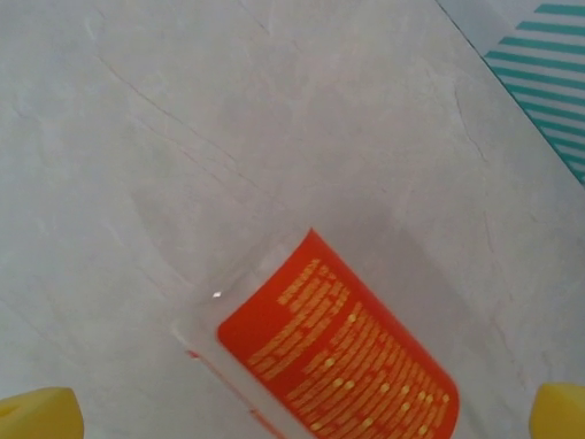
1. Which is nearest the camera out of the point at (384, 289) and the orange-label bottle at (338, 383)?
orange-label bottle at (338, 383)
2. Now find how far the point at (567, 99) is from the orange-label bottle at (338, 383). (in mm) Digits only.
195
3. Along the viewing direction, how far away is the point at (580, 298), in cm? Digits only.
22.3
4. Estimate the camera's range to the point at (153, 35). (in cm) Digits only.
20.3
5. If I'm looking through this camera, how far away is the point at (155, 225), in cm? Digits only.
18.5
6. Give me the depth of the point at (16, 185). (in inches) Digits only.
7.0
